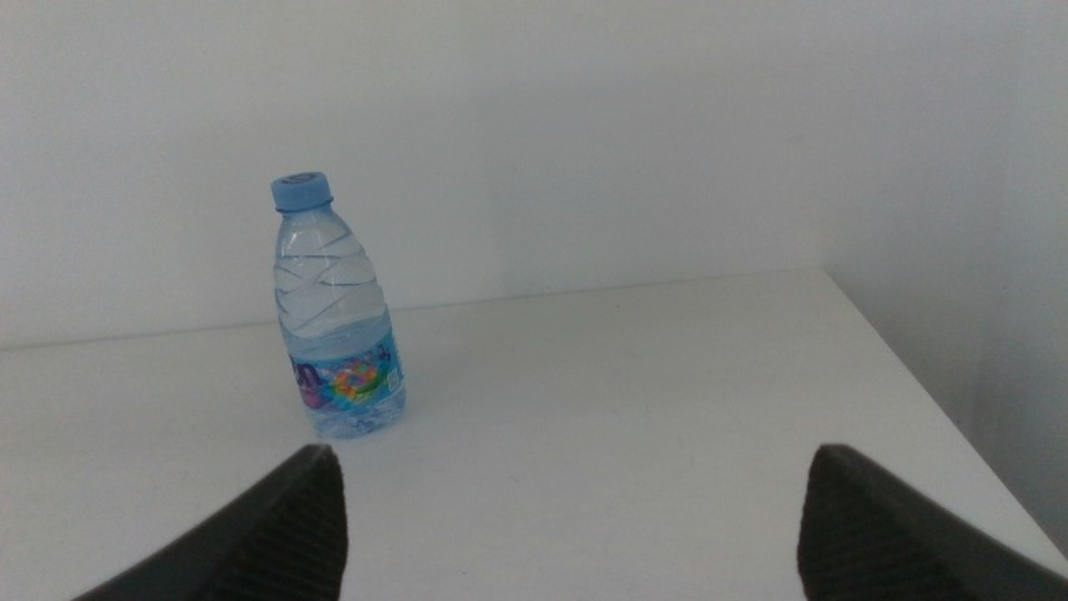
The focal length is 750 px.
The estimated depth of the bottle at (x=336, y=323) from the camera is 0.45 meters.
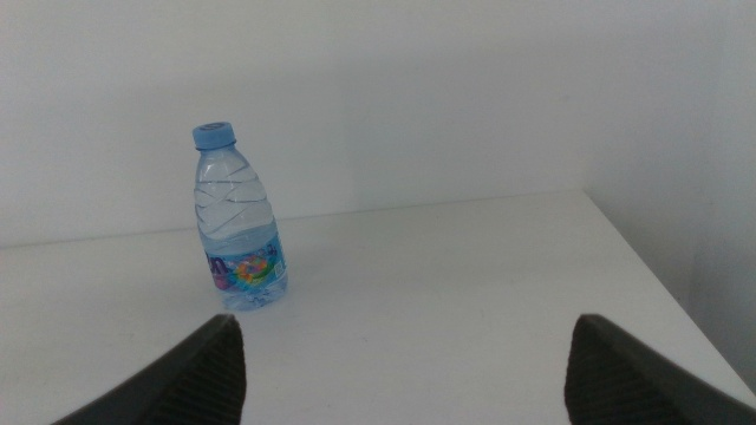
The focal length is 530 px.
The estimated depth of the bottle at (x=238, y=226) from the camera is 0.45 meters.
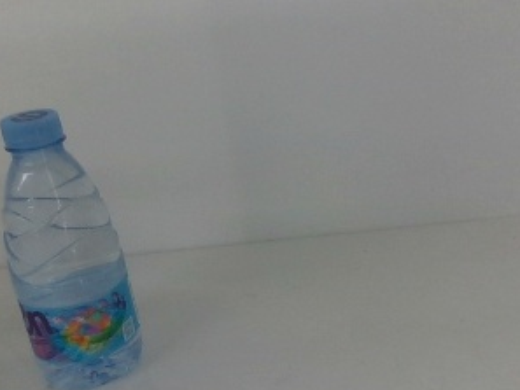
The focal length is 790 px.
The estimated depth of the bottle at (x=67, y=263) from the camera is 0.45 meters.
